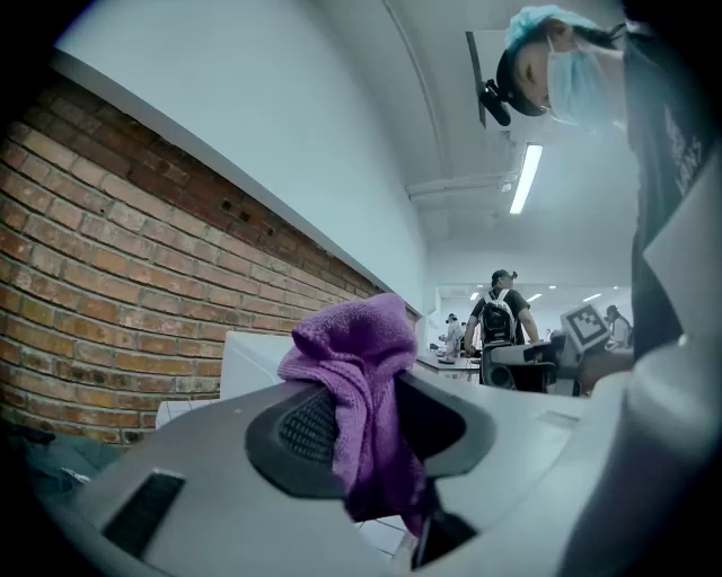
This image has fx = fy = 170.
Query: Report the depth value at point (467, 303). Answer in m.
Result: Its depth is about 4.12 metres.
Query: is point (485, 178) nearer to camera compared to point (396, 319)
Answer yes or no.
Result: no
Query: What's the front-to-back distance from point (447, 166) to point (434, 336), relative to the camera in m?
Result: That's about 1.92 metres.
